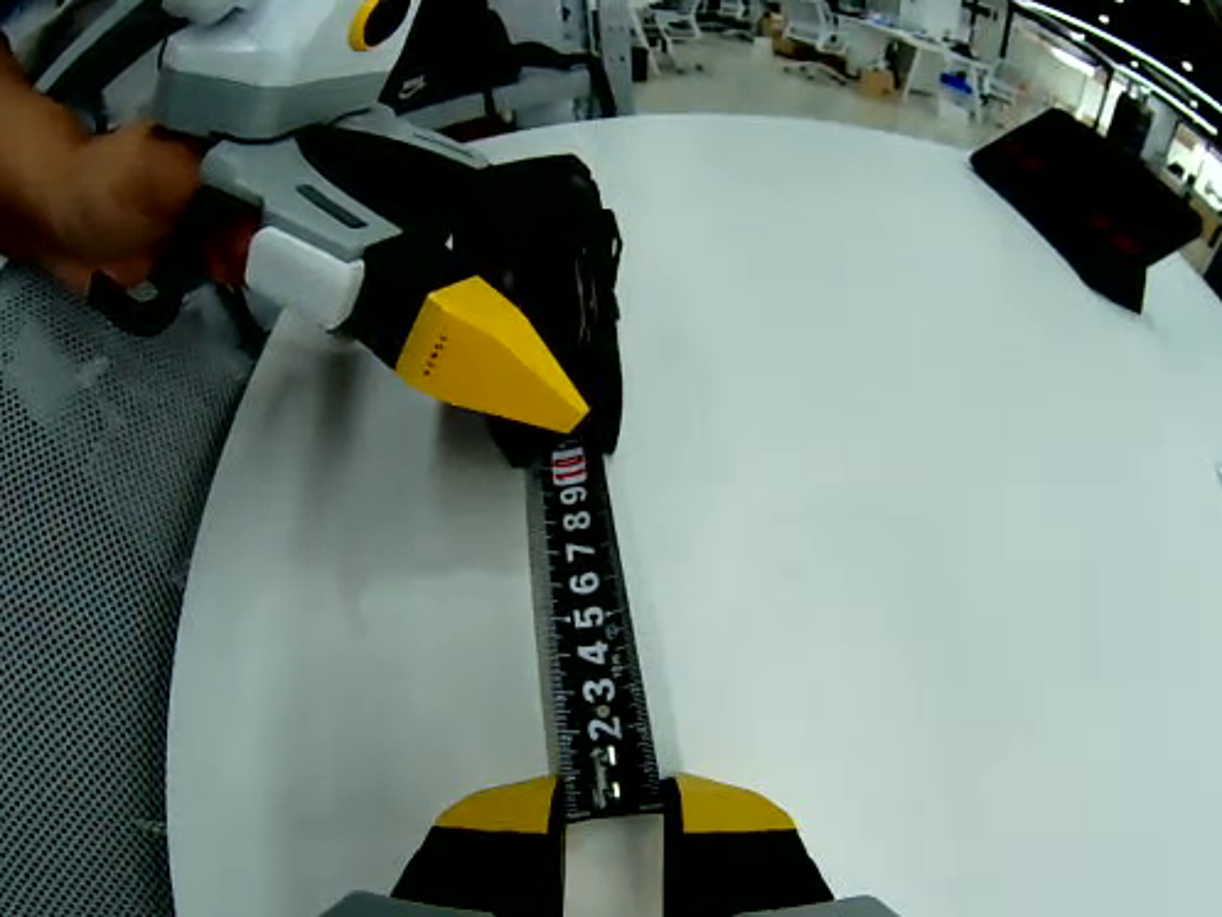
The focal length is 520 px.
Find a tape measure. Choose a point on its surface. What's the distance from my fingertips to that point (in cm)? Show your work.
Where the fingertips would meet: at (633, 756), depth: about 12.5 cm
Tape measure: at (596, 706), depth: about 11.3 cm
Ahead = object depth - fingertip depth = 11.3 - 12.5 = -1.2 cm
Right of the fingertips: about -0.9 cm
Down from the fingertips: about -1.9 cm
Total distance = sqrt(ahead^2 + right^2 + down^2) = sqrt((-1.2)^2 + (-0.9)^2 + (-1.9)^2) = 2.4 cm
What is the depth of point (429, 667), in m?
0.149
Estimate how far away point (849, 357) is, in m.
0.203
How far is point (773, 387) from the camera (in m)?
0.196
